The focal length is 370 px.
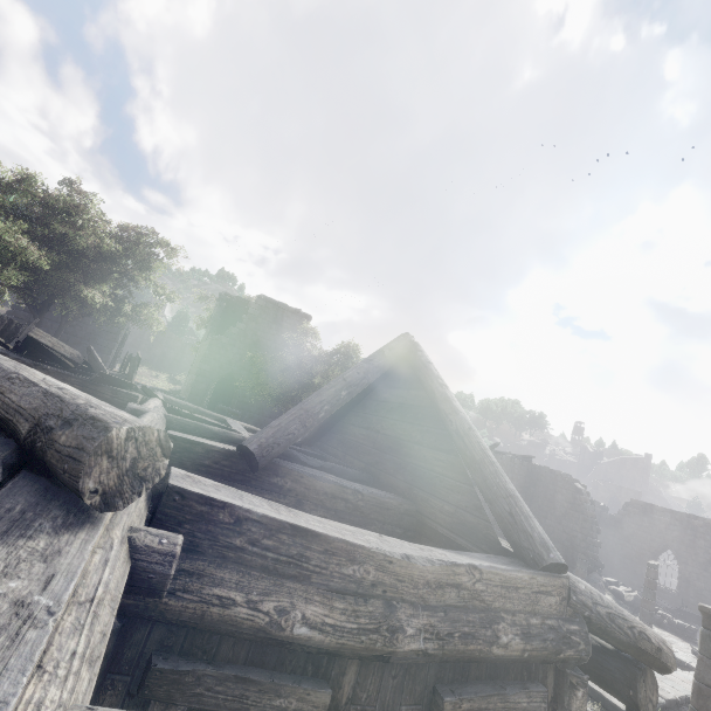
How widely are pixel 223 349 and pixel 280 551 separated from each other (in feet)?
76.4

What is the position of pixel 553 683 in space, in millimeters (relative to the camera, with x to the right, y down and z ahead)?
(2053, 3398, 3938)

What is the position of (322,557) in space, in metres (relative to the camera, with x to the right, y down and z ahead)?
(-0.26, 1.59, 2.98)

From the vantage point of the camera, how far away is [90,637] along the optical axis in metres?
1.39

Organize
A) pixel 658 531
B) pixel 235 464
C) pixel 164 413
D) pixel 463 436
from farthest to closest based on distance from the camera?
pixel 658 531 → pixel 164 413 → pixel 463 436 → pixel 235 464

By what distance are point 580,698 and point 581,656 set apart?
0.37 m

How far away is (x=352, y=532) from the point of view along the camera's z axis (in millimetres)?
3346

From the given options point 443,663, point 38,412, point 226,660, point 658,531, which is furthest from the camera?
point 658,531

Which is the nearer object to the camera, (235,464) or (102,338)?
(235,464)

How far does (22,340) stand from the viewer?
7766mm

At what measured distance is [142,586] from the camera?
1967 millimetres

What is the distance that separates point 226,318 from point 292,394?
15069 mm

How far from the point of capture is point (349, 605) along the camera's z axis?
3.01 m

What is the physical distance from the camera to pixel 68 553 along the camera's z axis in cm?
158

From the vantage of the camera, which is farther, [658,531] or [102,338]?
[658,531]

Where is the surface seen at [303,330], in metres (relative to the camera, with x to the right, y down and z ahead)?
(-2.78, -1.33, 19.98)

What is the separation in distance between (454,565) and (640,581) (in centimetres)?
3792

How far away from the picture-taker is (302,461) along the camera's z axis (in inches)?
282

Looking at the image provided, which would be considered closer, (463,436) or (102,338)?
(463,436)

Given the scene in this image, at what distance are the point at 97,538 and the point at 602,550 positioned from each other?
41855mm

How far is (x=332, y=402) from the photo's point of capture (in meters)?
6.19

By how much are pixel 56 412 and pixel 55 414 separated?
0.05 ft

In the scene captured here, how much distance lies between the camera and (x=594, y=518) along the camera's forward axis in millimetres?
25974
